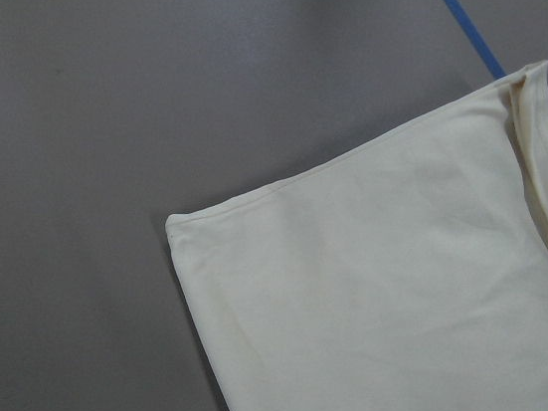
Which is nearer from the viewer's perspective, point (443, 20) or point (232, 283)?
point (232, 283)

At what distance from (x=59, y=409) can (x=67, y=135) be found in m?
0.159

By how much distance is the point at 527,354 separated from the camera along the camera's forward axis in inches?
10.85

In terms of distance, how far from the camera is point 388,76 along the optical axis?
1.064 ft

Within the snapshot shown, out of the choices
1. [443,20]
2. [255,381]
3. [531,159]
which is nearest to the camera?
[255,381]

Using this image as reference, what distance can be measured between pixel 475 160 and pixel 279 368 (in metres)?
0.187

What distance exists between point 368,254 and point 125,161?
16.0 centimetres

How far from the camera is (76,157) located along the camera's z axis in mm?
284

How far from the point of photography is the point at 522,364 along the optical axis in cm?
27.4

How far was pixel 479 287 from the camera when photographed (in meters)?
0.287

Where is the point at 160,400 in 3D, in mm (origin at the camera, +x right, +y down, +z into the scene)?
(-62, 107, 250)

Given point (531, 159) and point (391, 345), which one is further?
point (531, 159)

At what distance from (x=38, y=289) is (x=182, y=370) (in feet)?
0.308

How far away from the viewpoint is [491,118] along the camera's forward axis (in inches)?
12.72

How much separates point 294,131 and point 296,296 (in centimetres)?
10.7

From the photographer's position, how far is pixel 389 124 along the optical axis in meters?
0.314

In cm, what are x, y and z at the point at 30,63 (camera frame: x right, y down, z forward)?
(-15.7, -9.1, 29.9)

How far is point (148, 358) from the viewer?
25.5 cm

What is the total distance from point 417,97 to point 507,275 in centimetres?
13.2

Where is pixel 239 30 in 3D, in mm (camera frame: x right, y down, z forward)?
(-24, -120, 322)

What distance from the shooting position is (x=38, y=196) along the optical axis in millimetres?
275

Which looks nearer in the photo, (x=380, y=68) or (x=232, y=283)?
(x=232, y=283)

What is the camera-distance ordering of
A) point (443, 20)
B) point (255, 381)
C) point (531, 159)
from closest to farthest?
point (255, 381) → point (531, 159) → point (443, 20)
